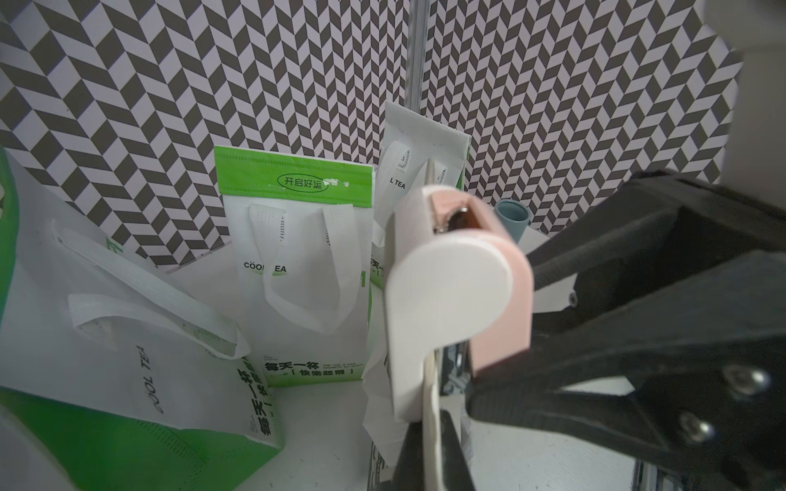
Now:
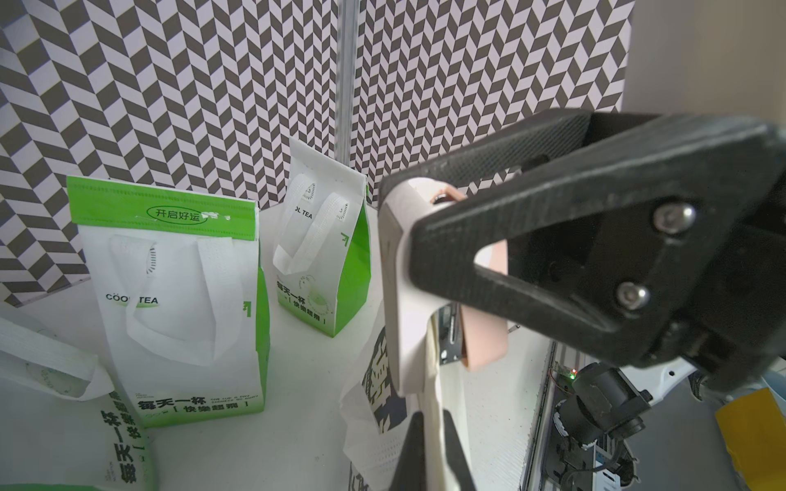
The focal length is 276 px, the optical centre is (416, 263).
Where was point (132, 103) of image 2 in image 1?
[234, 84]
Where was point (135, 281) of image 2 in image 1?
[269, 249]
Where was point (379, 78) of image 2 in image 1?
[454, 34]
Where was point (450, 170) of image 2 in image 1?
moved
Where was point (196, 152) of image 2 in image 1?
[285, 131]
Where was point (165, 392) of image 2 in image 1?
[287, 356]
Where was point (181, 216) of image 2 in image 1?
[306, 183]
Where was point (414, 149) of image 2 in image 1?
[491, 112]
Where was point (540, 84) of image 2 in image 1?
[669, 9]
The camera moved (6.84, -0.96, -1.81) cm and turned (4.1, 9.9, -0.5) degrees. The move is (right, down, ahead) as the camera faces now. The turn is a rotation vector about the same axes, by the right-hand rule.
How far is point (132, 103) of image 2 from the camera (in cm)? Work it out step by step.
Same point in image 1: (234, 84)
Lens distortion: small, but non-square pixels can throw off triangulation
Estimated depth ≈ 39.1 cm
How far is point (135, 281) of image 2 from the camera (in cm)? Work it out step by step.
Same point in image 1: (269, 249)
Lens distortion: small
Without the rotation = (269, 249) rotated by (-4.1, -9.9, 0.5) degrees = (201, 267)
Parallax in x = 201 - 135 = 66 px
Pixels from centre = 201 - 416 = -215 px
Depth = (focal length × move right - pixels from centre × move ahead) / parallax = (276 × 6.84 - (-215) × (-1.81)) / 66 = (1887.84 - 389.15) / 66 = 1498.69 / 66 = 22.7 cm
